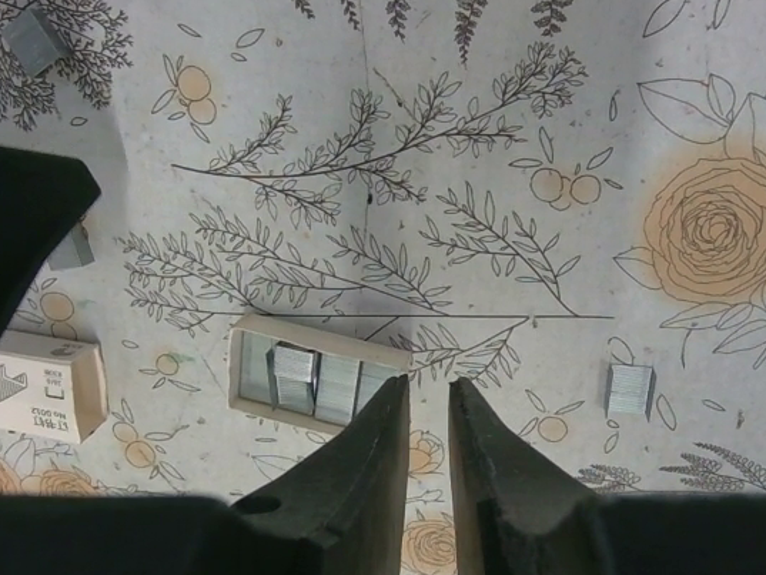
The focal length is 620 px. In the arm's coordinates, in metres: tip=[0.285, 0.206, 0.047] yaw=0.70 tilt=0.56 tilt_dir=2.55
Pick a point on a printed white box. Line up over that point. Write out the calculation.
Printed white box: pixel (36, 393)
Spot straight below the gripper: (454, 327)
Error right in the picture: about -0.140 m
Error up in the picture: about -0.025 m
Picture right, in the arm's axes = (cos(yaw), sin(yaw)) = (cos(0.70), sin(0.70)) = (0.765, 0.644)
Picture up, in the arm's axes = (-sin(yaw), cos(yaw)) = (-0.644, 0.765)
Move = error right * picture right + error up * picture up = -0.140 * (0.765, 0.644) + (-0.025) * (-0.644, 0.765) = (-0.091, -0.109) m
Goal = tip + move = (0.285, 0.206) + (-0.091, -0.109) = (0.194, 0.097) m
Length of the move = sqrt((-0.091)^2 + (-0.109)^2) = 0.142 m
Lined up already (within 0.02 m)? 0.142 >= 0.02, so no
